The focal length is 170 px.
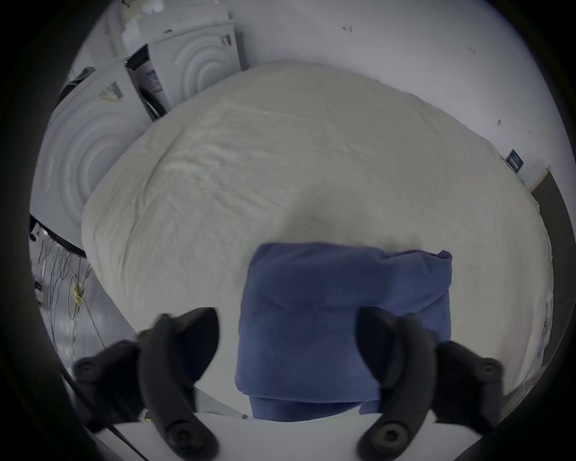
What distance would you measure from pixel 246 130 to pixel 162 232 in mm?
245

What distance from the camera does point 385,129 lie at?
29.8 cm

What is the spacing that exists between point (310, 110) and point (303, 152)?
162 millimetres

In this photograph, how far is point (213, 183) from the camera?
0.24 metres

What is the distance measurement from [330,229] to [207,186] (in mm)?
193

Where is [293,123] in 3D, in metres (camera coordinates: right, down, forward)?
(0.009, -0.219, 0.301)

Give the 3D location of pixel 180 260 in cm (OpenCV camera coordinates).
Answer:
(-14.4, 4.0, 19.4)

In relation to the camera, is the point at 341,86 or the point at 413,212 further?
the point at 341,86

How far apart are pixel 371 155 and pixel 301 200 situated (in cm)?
16.4

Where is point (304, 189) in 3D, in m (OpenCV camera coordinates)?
(0.023, -0.057, 0.231)

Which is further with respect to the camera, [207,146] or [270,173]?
[207,146]

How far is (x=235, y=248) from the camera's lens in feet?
0.66

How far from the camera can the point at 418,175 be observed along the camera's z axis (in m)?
0.24

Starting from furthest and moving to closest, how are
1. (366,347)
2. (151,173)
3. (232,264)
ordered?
(151,173)
(232,264)
(366,347)

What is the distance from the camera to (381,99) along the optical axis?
0.39m

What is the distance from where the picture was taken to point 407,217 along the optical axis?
0.21 m

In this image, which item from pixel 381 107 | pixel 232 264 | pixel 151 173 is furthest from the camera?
pixel 381 107

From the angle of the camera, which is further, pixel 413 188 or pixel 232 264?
pixel 413 188

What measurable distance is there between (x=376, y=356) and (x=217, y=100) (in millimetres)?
624

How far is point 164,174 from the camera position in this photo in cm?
26.1

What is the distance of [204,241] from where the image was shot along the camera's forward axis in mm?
204

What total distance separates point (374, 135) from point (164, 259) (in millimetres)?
435

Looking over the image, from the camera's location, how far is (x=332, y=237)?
20.2 cm
